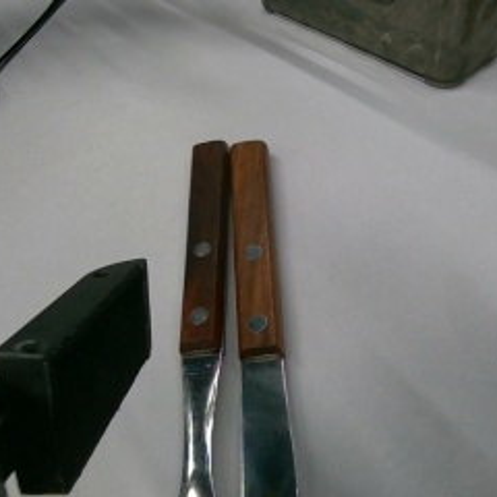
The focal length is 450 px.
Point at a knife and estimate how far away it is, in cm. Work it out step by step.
Location: (201, 317)
Endpoints: (183, 318), (224, 319)
Size in pixels = sqrt((224 - 183)**2 + (319 - 318)**2) = 41 px
Real size ~ 1.3 cm
Distance = focal length * real size / size in pixels = 450 * 1.3 / 41 = 14.3 cm
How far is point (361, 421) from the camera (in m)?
0.12
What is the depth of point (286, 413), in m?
0.12
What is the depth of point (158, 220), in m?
0.18
